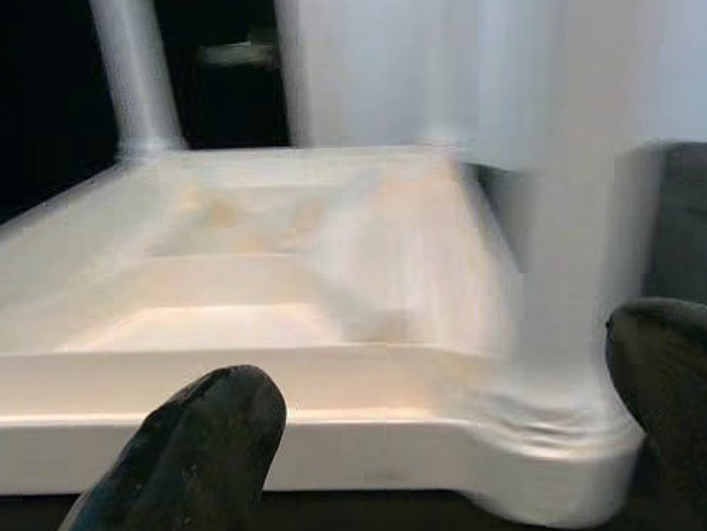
Q1. Out of the spot at pixel 219,506 and the spot at pixel 525,527, which is closer in?
A1. The spot at pixel 219,506

Q2. Is it the spot at pixel 511,399 or the spot at pixel 211,503 that's farther from the camera?
A2. The spot at pixel 511,399

Q3. For the spot at pixel 208,463 and the spot at pixel 474,467, which is farther from the camera?
A3. The spot at pixel 474,467

Q4. distance from camera to the spot at pixel 579,511? No need to be exact.
A4. 19 cm

